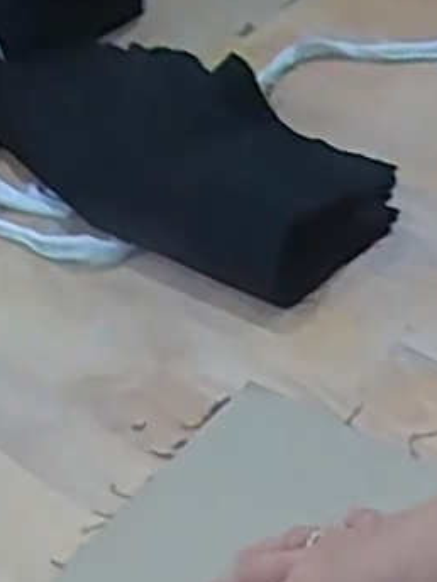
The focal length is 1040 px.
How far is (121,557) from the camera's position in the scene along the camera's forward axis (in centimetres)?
53.7

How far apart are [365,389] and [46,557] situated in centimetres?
20.2

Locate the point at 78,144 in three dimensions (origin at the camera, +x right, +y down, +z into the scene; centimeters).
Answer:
(-11.1, -11.7, 85.6)

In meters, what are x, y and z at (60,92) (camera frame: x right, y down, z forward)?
(-0.132, -0.167, 0.902)

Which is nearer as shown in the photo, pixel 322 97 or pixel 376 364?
pixel 376 364

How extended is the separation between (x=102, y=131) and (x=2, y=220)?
111 millimetres

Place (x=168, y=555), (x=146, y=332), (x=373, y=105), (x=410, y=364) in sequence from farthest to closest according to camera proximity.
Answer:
(x=373, y=105) > (x=146, y=332) > (x=410, y=364) > (x=168, y=555)

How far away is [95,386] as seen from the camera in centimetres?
65.0

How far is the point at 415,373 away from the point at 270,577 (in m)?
0.19

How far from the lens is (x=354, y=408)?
0.60 m

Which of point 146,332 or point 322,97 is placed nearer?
point 146,332

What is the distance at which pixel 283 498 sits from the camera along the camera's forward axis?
54.5 centimetres

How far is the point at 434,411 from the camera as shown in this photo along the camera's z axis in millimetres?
582

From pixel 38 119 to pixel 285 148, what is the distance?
21.7cm

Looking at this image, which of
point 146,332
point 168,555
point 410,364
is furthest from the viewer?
point 146,332

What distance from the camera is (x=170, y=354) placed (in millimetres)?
663

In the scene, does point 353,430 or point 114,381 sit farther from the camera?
point 114,381

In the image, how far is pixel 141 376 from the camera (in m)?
0.65

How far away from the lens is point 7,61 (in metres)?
0.95

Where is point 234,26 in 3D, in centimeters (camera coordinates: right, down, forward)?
(1.7, -26.6, 105.9)

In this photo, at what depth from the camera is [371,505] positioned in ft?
1.73

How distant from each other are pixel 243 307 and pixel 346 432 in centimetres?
13.7

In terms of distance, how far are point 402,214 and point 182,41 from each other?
1.317ft
